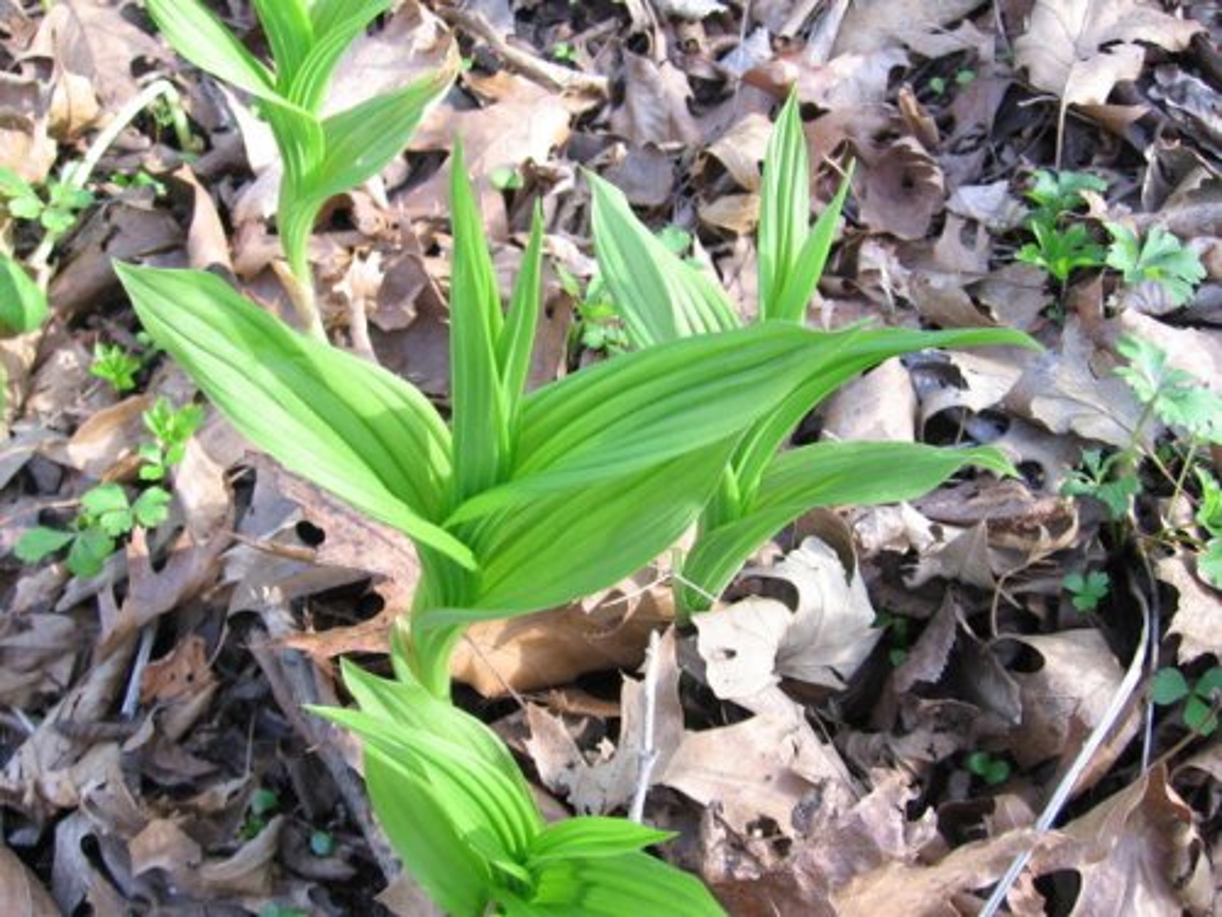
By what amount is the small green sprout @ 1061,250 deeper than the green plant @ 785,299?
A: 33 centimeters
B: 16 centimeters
B
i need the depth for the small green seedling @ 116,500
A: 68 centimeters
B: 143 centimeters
A
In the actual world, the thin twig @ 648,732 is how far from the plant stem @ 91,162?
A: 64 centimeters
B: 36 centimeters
B
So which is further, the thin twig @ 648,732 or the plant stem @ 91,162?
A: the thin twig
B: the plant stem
B
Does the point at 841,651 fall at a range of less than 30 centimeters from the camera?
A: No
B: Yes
A
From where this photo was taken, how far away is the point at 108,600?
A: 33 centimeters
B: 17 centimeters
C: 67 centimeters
C
